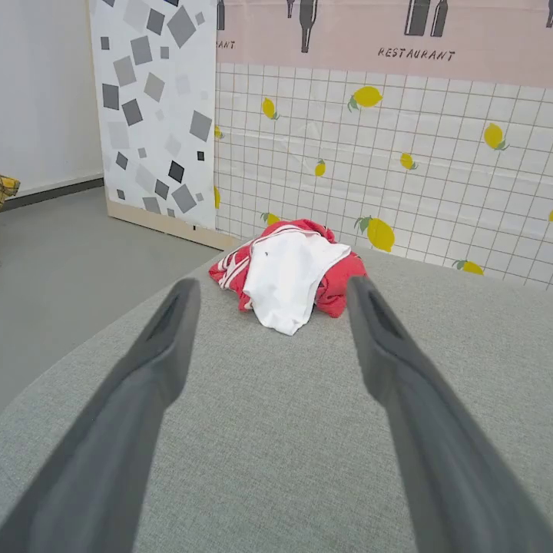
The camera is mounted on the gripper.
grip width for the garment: 3 inches
